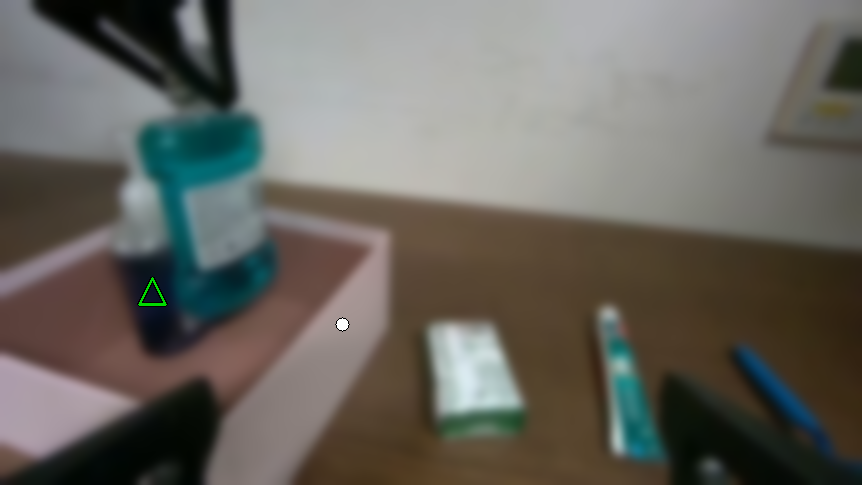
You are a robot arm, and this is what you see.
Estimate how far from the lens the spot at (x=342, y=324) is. 27.9 centimeters, roughly.
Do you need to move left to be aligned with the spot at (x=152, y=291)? Yes
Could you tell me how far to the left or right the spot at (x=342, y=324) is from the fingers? Roughly 5.5 centimeters left for the spot at (x=342, y=324).
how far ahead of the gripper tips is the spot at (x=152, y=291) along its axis Approx. 18.7 centimeters.
